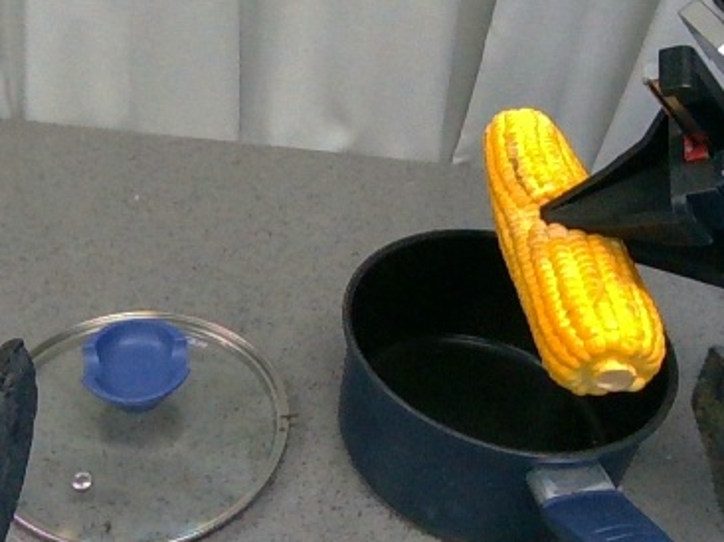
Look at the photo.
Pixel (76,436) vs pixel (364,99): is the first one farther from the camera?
no
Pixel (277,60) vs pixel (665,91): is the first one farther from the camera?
yes
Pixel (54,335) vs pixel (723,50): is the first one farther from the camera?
yes
